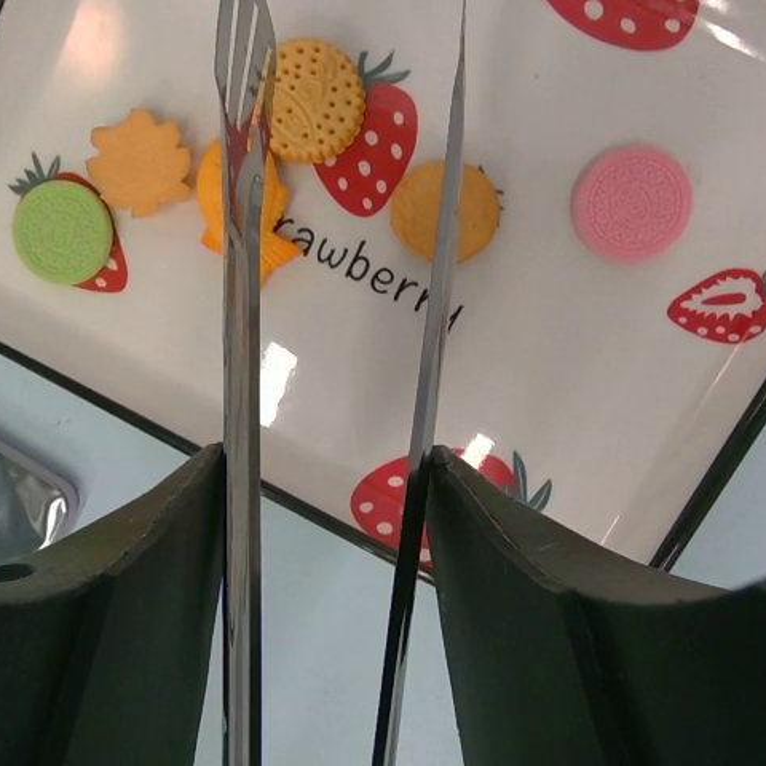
If you cropped rows off the bottom of the photo one at a time, which of the round tan cookie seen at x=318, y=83 or the green disc seen at x=63, y=230 would disappear first? -> the green disc
From the middle of the image, which direction, right or left, should a sideways sweep go so that it meets the tray seen at x=591, y=406 on its way to the border? -> right
Which way should a wrist camera swing, left or right, to re-center its view from the pink disc seen at x=634, y=195 to the round tan cookie? -> left
The pink disc seen at x=634, y=195 is not as close as the round tan cookie to which side edge of the photo, left or right? -> left
Suppose a fan blew on the tray seen at x=591, y=406 from the side that faces the centre of the picture. Which way would it get pushed, left or right? -> right
